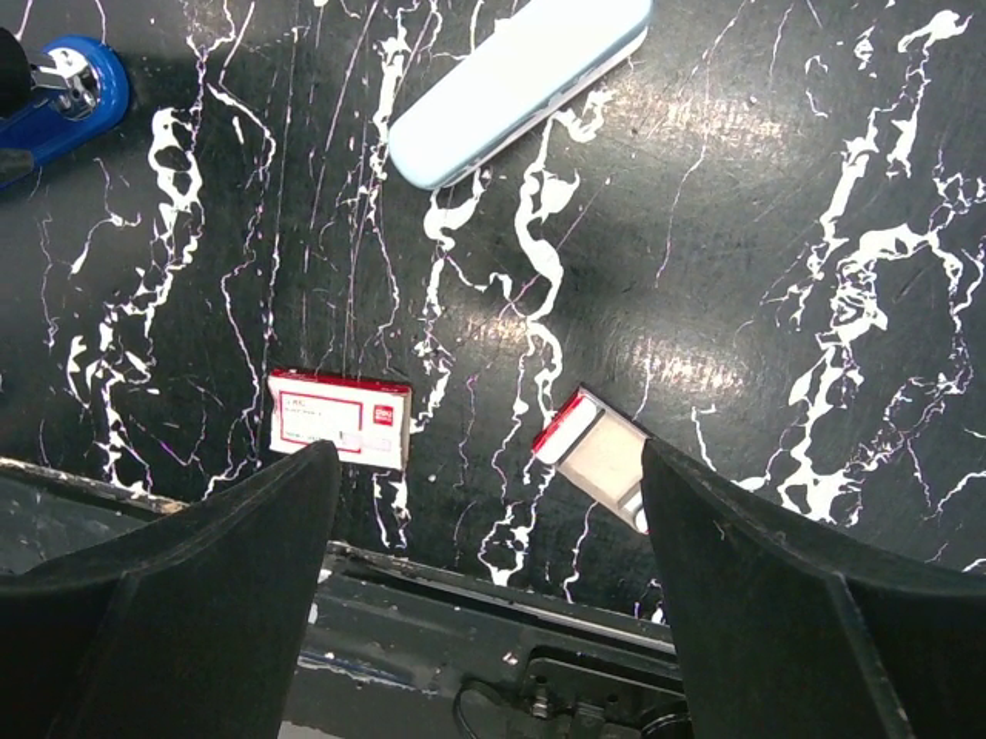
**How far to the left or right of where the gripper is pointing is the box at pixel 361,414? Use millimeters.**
left by 62 mm

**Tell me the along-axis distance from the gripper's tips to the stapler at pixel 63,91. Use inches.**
approximately 6.7 in

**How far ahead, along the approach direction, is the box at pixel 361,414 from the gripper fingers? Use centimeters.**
approximately 9.0 cm

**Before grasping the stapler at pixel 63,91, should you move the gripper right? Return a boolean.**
false

